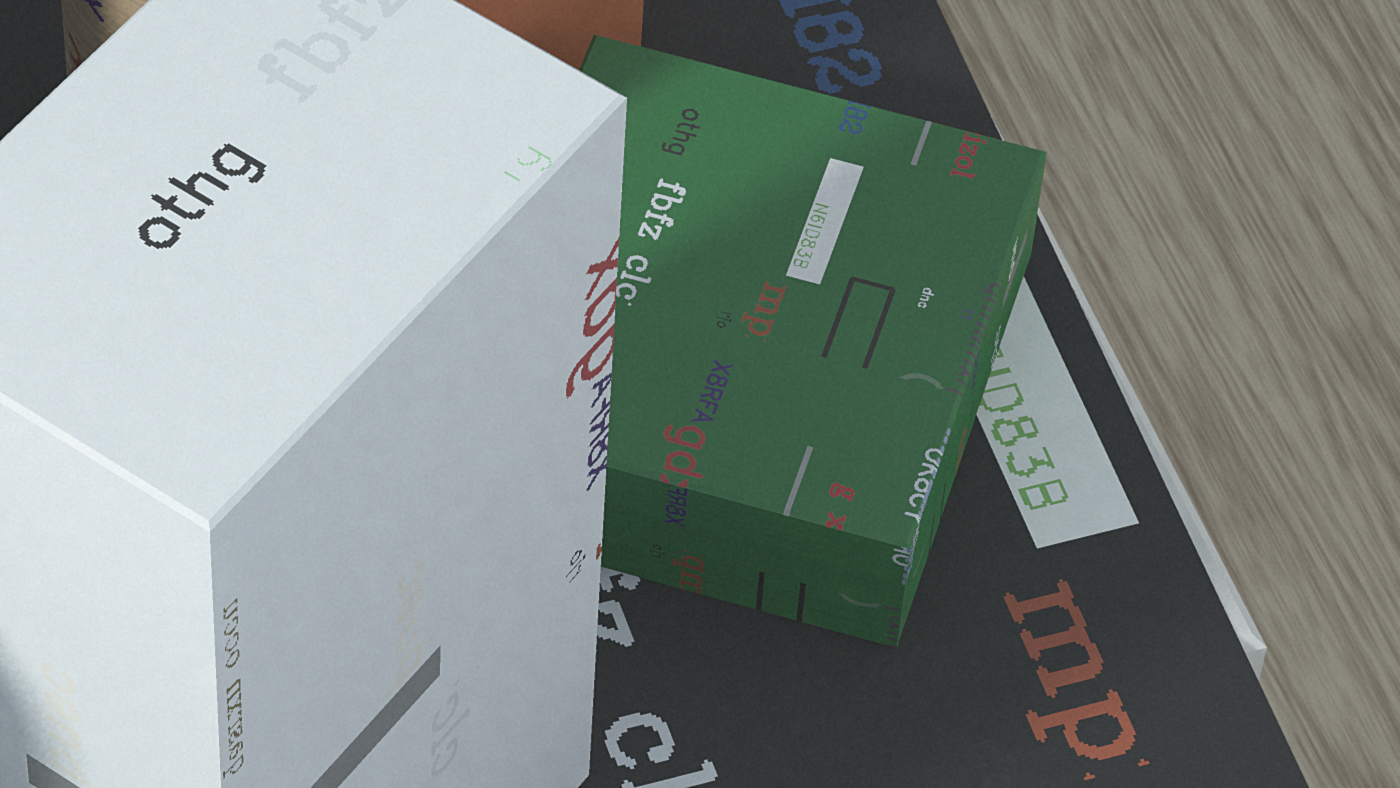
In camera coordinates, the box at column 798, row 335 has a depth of 33.0 inches.
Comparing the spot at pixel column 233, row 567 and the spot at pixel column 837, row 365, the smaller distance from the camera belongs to the spot at pixel column 233, row 567.
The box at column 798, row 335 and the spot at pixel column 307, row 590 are 6.8 inches apart.
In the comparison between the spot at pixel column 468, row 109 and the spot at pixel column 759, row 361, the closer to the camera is the spot at pixel column 468, row 109.
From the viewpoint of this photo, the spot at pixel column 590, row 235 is 27.7 inches away.
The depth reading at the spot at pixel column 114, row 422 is 25.7 inches.
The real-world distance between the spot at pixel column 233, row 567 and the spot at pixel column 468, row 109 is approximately 2.8 inches.
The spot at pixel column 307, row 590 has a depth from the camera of 26.8 inches.
